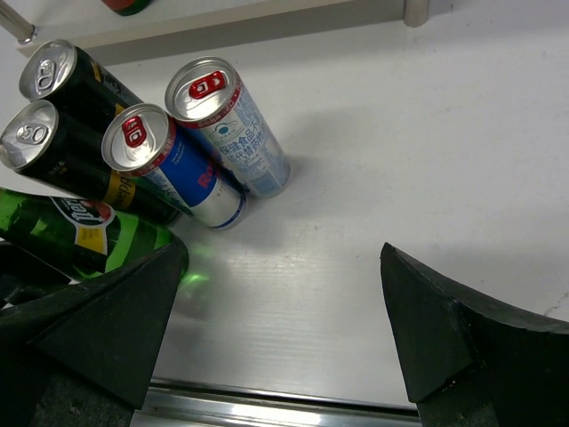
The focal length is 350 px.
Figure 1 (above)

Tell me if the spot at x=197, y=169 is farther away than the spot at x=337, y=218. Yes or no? no
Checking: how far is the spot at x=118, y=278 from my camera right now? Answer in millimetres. roughly 102 mm
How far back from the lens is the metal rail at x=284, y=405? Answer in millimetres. roughly 274 mm
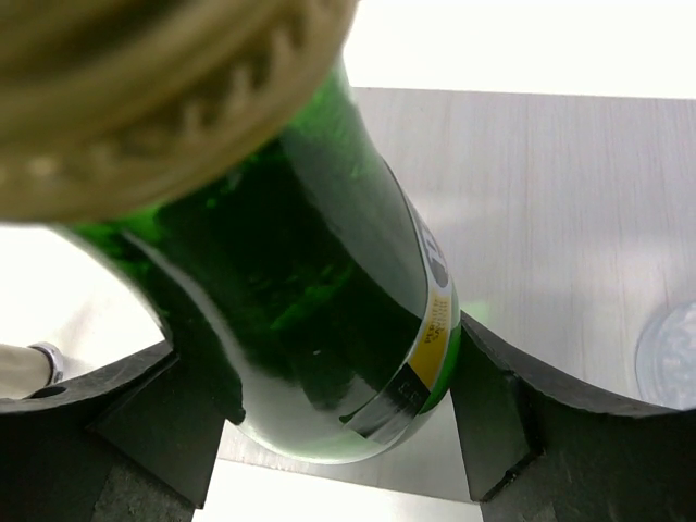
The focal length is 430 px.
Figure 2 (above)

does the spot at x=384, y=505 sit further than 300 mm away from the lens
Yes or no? no
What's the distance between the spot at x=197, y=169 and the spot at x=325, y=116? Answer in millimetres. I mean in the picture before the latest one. roughly 154 mm
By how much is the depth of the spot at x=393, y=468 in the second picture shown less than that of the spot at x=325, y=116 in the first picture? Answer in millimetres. 179 mm
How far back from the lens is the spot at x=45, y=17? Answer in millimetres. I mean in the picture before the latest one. roughly 434 mm
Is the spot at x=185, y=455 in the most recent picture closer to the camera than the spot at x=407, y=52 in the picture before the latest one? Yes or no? yes
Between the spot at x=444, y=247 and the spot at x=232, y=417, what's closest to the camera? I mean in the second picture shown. the spot at x=232, y=417
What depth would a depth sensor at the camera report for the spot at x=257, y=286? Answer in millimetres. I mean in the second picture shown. roughly 66 mm
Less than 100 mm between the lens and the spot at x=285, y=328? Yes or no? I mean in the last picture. yes
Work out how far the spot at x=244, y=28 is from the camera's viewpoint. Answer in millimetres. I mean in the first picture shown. roughly 423 mm
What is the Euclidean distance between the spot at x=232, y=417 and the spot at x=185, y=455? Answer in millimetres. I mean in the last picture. roughly 14 mm
